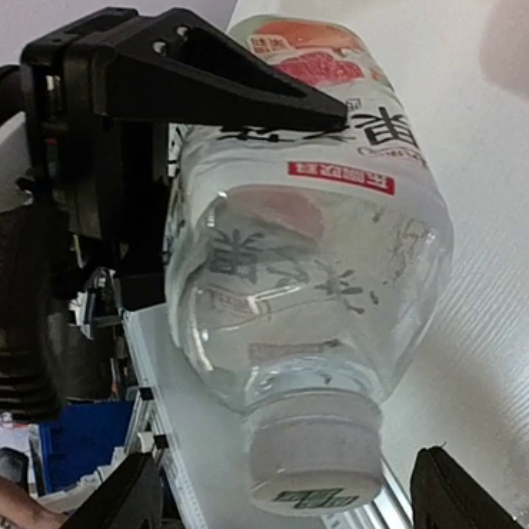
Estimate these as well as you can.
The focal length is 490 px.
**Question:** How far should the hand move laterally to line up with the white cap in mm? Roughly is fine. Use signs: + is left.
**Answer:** -5

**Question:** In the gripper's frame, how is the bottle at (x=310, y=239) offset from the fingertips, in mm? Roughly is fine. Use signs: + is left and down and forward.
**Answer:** [-6, -36, 41]

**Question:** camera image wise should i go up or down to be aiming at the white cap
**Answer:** up

